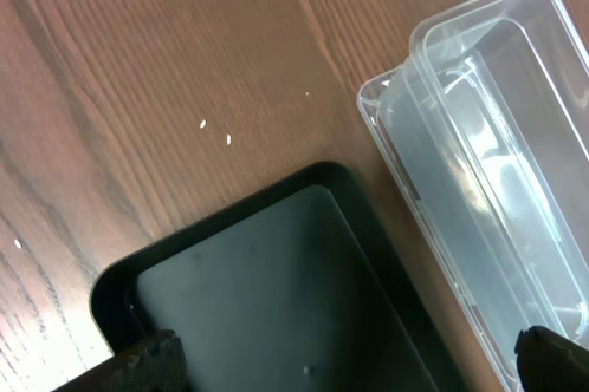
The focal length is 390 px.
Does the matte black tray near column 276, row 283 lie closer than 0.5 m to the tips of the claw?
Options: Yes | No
Yes

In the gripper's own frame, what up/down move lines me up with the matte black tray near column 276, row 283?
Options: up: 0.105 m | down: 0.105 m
down: 0.105 m

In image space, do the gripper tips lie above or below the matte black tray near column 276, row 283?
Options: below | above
below

